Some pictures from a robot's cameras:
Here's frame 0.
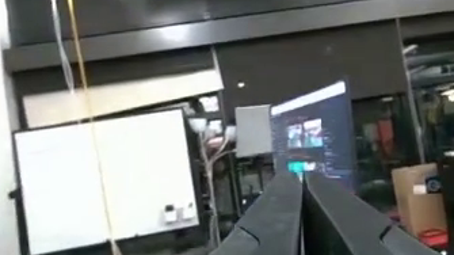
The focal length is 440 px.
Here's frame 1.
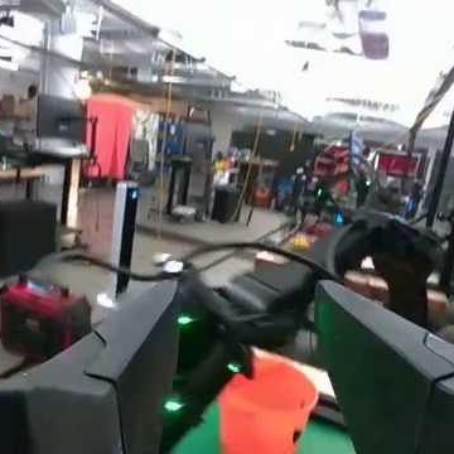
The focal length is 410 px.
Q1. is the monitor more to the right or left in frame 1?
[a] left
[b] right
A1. [a] left

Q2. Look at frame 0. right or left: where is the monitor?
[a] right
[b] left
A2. [a] right

